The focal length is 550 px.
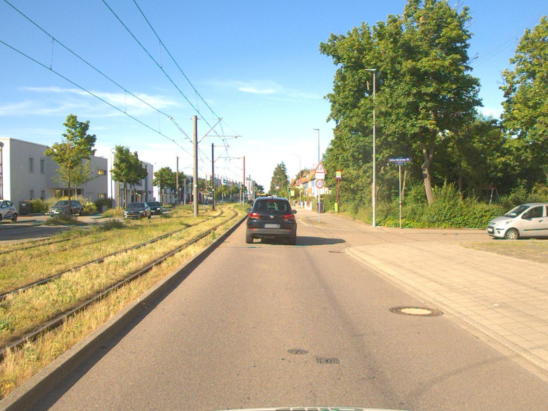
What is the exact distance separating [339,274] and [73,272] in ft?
18.2

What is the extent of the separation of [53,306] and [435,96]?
27723mm

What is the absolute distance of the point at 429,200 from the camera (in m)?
31.6

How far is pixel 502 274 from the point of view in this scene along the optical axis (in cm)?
1078

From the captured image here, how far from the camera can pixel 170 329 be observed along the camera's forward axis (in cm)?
676

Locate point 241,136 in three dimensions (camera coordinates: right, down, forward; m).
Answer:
(-2.39, -4.85, 41.00)

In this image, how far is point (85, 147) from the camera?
127 ft

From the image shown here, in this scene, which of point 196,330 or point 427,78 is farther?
point 427,78

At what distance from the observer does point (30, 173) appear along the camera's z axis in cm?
6120

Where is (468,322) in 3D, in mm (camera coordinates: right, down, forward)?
(2601, 1495, 7346)

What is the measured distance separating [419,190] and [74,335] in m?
28.9

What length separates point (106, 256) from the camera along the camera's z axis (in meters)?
14.9

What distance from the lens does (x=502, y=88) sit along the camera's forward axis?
3149 cm

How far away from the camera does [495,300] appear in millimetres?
8488

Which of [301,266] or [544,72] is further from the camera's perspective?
[544,72]

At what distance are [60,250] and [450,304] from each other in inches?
505

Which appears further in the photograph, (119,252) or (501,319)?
(119,252)

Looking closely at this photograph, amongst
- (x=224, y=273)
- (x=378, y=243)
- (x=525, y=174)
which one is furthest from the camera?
(x=525, y=174)

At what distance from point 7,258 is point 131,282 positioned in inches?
261

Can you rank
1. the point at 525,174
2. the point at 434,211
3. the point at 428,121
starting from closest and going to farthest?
the point at 428,121, the point at 434,211, the point at 525,174

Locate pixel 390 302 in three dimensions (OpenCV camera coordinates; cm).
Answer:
(185, 147, 876)

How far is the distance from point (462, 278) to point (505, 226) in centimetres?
1376

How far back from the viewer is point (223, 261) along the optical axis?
45.9ft
